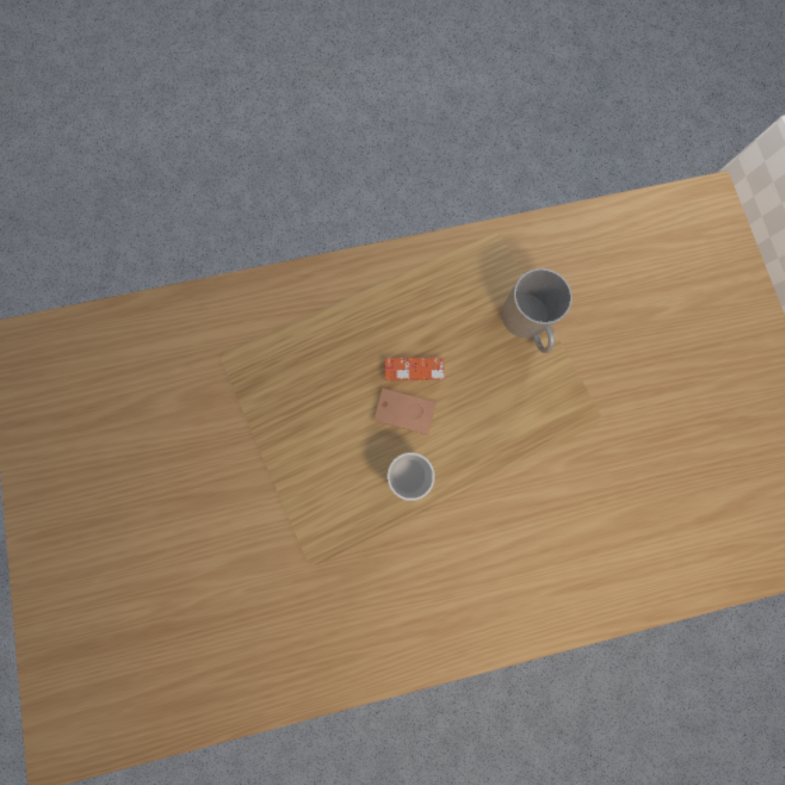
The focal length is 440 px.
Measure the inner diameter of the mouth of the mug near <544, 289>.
8.2cm.
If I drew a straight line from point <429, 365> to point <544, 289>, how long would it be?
22.5cm.
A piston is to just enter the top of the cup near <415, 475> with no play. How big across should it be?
6.2cm.
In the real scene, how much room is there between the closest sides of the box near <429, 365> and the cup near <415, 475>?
12.3cm.
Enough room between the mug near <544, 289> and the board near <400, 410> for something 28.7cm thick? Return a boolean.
False
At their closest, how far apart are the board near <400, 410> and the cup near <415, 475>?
4.1cm.
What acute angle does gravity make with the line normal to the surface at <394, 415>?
1°.
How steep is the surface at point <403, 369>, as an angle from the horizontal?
0°.
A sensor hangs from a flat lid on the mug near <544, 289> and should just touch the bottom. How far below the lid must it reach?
8.4cm.
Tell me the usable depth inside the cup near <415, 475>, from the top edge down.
5.8cm.
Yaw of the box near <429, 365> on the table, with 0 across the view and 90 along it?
0°.
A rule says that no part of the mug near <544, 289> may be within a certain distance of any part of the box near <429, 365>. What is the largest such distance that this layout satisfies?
11.9cm.
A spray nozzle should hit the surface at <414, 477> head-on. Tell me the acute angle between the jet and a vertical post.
0°.
